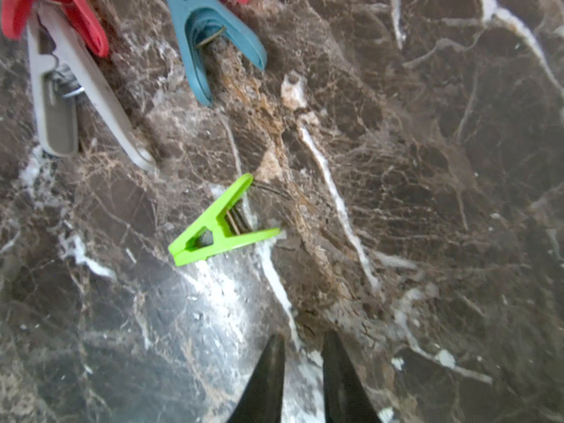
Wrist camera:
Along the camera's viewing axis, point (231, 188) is 11.1 cm out.
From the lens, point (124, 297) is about 12.0 cm away.
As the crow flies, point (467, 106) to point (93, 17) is 17.6 cm.
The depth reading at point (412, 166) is 10.8 cm.
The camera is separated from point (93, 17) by 11.2 cm.
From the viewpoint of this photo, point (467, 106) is 10.6 cm away.
